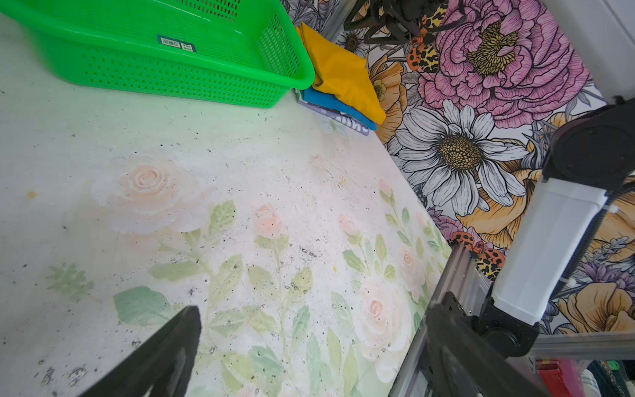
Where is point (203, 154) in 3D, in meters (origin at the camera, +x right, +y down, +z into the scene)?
(-0.161, -0.059, 0.323)

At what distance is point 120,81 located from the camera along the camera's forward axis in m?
0.27

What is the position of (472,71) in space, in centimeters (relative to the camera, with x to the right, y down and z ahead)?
(37.7, -28.8, 55.7)

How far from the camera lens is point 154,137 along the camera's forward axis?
0.29 metres

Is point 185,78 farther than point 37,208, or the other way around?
point 185,78

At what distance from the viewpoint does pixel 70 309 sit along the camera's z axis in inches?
7.66

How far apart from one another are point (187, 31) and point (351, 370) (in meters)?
0.57

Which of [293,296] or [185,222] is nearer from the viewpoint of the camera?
[185,222]

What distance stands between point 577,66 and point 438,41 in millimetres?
274

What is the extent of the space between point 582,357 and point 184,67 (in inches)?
38.39

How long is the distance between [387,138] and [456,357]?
0.72 meters

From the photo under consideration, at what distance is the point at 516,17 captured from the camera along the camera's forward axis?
1.583 ft

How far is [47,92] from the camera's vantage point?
9.65 inches

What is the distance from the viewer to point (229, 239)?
295 mm

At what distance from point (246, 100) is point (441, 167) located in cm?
55.4

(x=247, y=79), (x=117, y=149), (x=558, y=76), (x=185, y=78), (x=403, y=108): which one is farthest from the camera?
(x=403, y=108)

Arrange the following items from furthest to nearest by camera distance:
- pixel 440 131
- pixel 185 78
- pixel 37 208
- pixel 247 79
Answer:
1. pixel 440 131
2. pixel 247 79
3. pixel 185 78
4. pixel 37 208

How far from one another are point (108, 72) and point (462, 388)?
0.38 meters

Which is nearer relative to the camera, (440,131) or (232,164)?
(232,164)

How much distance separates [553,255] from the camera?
1.029 ft

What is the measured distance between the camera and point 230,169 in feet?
1.11

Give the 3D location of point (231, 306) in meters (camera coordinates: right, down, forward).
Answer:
(-0.096, 0.112, 0.266)

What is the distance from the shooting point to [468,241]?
67.6cm
